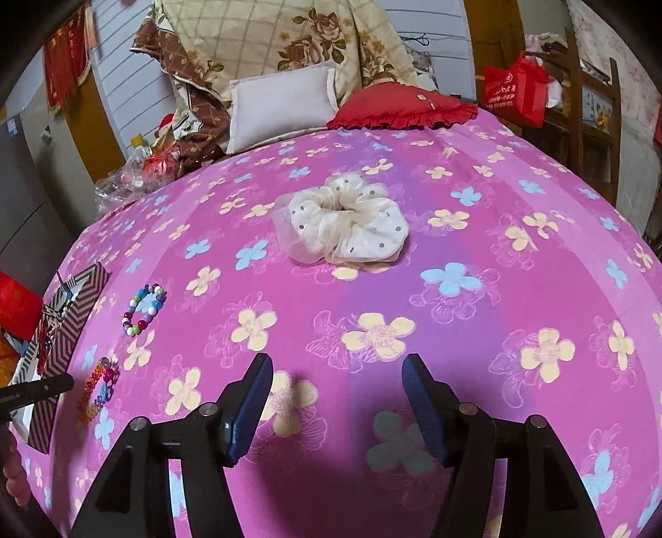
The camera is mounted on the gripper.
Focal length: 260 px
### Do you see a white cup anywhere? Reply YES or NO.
NO

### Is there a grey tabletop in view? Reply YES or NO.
NO

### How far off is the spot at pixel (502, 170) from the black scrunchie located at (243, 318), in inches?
black scrunchie not found

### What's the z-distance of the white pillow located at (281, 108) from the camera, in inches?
27.1in

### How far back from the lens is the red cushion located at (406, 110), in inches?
18.3in

